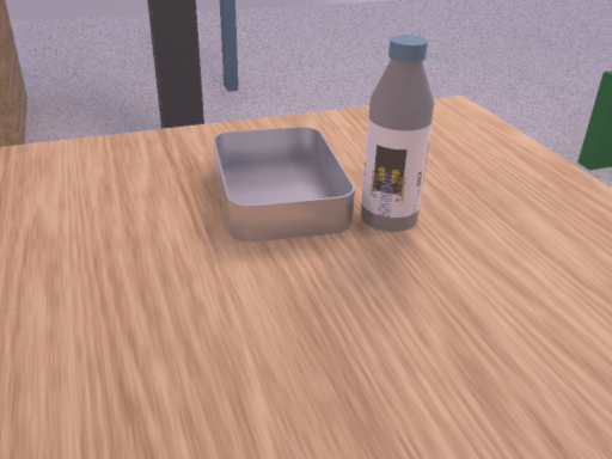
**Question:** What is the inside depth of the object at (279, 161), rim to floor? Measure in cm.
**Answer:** 3 cm

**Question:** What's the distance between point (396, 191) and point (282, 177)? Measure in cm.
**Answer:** 14 cm

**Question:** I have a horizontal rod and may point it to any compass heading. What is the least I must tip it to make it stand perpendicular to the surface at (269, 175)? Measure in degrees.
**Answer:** 90 degrees

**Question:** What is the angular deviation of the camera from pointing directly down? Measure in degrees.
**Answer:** 58 degrees

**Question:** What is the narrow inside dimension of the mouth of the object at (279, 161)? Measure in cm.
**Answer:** 11 cm

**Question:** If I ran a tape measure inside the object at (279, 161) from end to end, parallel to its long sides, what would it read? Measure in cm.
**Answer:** 15 cm

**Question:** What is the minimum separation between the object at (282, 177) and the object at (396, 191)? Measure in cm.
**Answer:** 1 cm

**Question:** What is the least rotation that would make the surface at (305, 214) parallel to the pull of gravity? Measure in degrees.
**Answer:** 0 degrees

